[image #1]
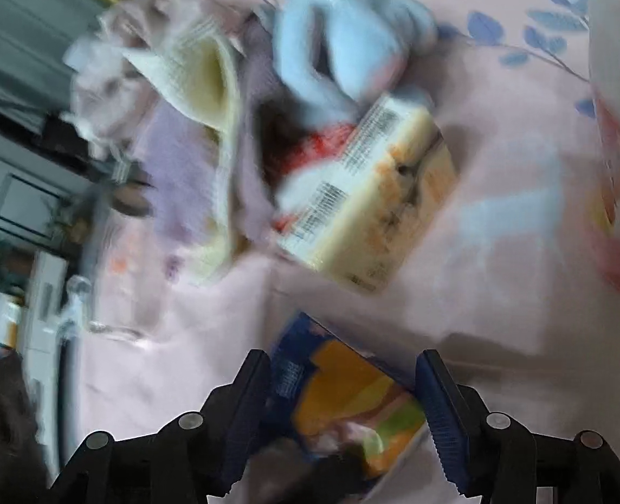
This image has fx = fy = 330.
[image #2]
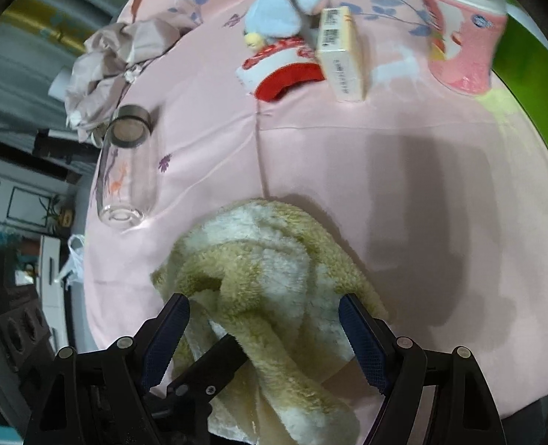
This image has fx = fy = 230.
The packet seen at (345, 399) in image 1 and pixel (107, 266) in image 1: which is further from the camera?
Pixel (107, 266) in image 1
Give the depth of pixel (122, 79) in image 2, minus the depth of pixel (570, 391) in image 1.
293 millimetres
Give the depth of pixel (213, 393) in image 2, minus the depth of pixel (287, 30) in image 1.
-23 millimetres
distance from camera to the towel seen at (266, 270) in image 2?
109 millimetres
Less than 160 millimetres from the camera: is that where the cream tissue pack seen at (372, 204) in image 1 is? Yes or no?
Yes
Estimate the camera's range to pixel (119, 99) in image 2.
394 millimetres
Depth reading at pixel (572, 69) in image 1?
112 millimetres
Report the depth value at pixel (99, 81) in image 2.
341 millimetres
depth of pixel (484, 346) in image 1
106 millimetres
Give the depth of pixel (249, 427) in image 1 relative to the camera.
85 millimetres
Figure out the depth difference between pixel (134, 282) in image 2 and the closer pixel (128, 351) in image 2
157 millimetres
